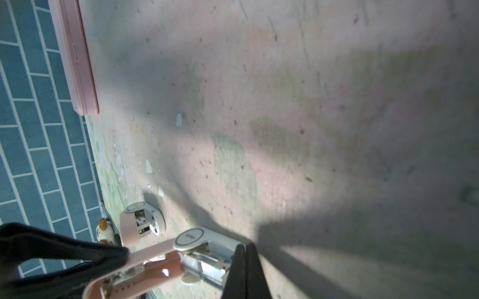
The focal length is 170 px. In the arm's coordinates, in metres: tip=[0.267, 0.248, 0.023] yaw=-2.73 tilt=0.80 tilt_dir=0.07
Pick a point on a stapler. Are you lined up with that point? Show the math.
Stapler: pixel (142, 219)
Spot straight below the gripper: (253, 243)
Offset right in the picture ≈ -0.152 m
Offset up in the picture ≈ -0.042 m (measured in the arm's xy plane; from this camera angle, the point appears above the landing spot)
Picture right, in the arm's axes = (cos(yaw), sin(yaw)) = (cos(-2.73), sin(-2.73)) = (-0.916, -0.400)
Picture up, in the arm's axes = (-sin(yaw), cos(yaw)) = (0.400, -0.916)
Move = offset right × picture right + offset up × picture up = -0.152 × (-0.916, -0.400) + (-0.042) × (0.400, -0.916) = (0.122, 0.099) m
New position = tip + move = (0.267, 0.248) + (0.122, 0.099) = (0.389, 0.347) m
Length of the move = √(0.122² + 0.099²) = 0.157 m
Lined up (within 0.02 m)? 0.157 ≥ 0.02, so no
